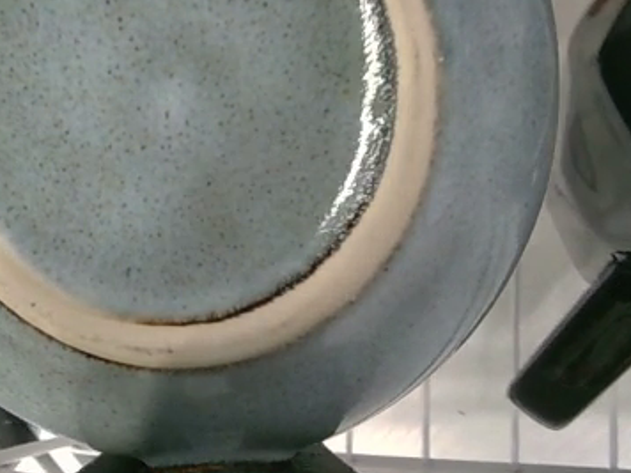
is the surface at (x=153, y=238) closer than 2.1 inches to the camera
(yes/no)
no
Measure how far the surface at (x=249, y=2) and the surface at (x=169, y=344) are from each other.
1.6 inches
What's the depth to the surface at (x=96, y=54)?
3.1 inches
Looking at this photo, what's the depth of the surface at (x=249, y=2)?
3.1 inches
